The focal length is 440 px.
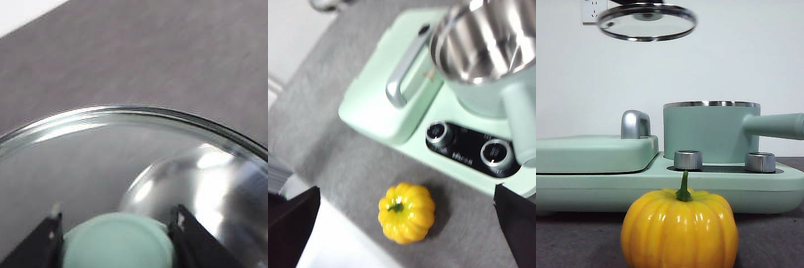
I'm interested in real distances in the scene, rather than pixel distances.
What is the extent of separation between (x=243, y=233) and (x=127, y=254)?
3.26 inches

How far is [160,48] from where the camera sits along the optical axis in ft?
2.019

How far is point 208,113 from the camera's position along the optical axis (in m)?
0.536

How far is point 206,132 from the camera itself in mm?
178

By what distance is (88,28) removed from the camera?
65.1 centimetres

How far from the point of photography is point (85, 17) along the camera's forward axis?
668 mm

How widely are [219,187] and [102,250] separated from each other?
0.084 metres

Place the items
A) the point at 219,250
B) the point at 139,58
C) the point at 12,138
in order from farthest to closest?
1. the point at 139,58
2. the point at 12,138
3. the point at 219,250

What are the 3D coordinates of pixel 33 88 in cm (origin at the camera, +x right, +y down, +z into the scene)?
(-13.2, -5.9, 57.6)

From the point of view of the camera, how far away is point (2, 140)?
0.167 m

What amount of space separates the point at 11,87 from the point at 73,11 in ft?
0.583

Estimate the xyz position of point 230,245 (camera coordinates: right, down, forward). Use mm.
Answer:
(36, 42, 169)

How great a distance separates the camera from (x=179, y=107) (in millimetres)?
544

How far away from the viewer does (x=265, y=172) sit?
16.8 centimetres

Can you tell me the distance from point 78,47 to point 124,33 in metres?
0.070

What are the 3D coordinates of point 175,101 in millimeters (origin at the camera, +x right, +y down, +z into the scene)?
(52, -40, 549)

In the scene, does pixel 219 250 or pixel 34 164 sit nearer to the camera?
pixel 219 250

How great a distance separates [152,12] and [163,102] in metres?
0.189

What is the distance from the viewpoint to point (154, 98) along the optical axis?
555 millimetres

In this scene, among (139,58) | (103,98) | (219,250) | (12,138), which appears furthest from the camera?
(139,58)

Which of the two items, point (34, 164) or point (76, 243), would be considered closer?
point (76, 243)

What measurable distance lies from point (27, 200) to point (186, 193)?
0.205 ft

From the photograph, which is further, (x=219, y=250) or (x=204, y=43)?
(x=204, y=43)
